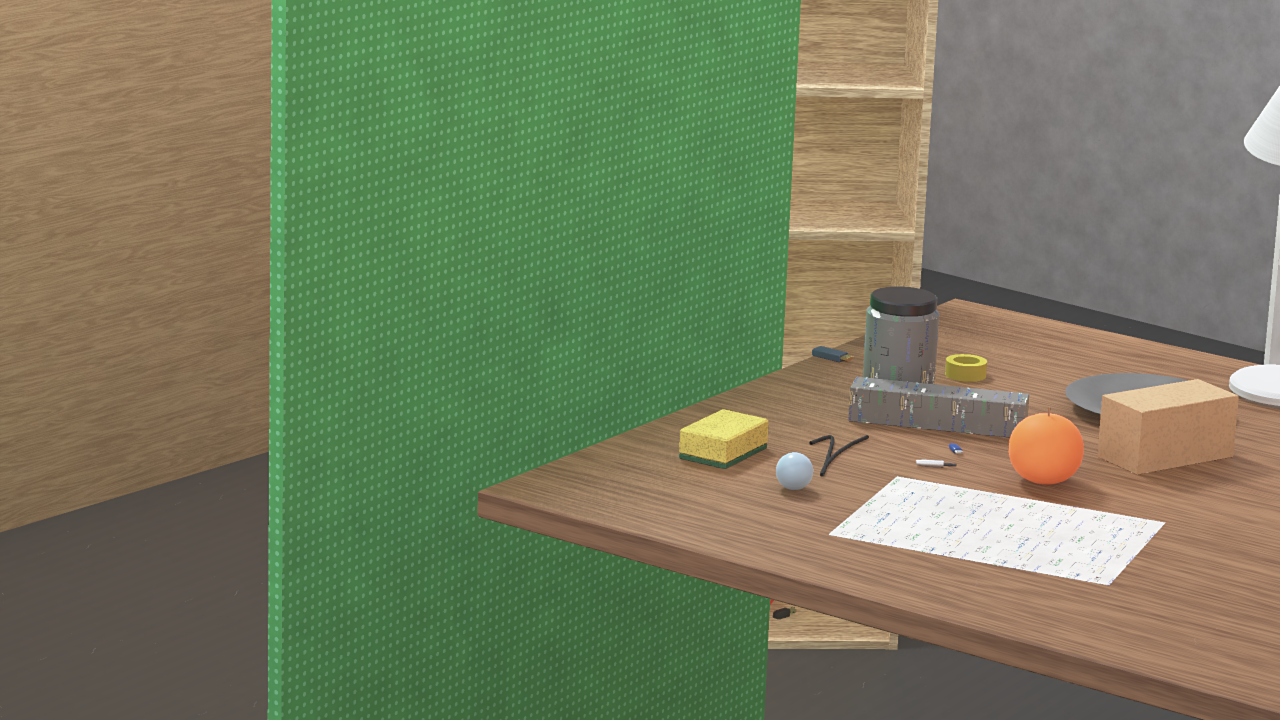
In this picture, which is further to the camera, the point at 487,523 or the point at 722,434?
the point at 487,523

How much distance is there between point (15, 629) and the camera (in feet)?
18.085

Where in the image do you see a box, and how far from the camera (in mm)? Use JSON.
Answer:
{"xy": [936, 407], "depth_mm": 3828}

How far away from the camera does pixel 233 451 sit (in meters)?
6.342

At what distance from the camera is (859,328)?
5.611 m

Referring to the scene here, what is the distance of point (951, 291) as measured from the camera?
7.658 m

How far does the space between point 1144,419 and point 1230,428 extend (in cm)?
12.9

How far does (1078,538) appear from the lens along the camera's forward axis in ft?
11.508

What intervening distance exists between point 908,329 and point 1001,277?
387.6cm

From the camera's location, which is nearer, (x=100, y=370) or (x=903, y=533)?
(x=903, y=533)

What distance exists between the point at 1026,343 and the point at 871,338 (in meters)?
0.359

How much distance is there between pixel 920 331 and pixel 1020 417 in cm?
15.5

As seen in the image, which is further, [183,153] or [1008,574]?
[183,153]

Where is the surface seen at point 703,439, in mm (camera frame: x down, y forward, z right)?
(86, 3683, 68)

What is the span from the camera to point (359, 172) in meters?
3.733

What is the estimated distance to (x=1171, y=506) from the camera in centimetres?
361.5

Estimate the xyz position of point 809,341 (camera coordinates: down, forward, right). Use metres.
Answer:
(-0.030, 5.577, 0.277)

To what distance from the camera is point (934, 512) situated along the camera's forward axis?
356.8 cm
